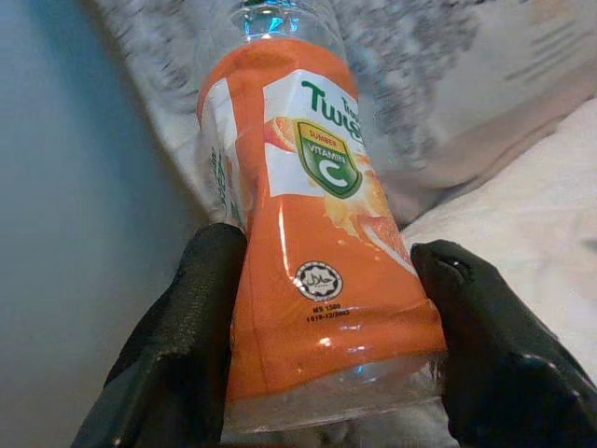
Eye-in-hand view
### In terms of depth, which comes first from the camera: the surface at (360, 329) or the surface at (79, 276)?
The surface at (360, 329)

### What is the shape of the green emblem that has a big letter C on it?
The green emblem with the letter C is shaped like a shield.

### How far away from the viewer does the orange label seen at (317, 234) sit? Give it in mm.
78 millimetres

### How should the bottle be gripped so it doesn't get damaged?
Hold it with gentle, even pressure from both sides, since the thin plastic could be crushed by a hard squeeze.

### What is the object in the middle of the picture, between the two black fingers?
It is a clear plastic drink bottle with an orange label.

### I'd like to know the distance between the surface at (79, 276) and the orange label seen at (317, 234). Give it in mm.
455 millimetres

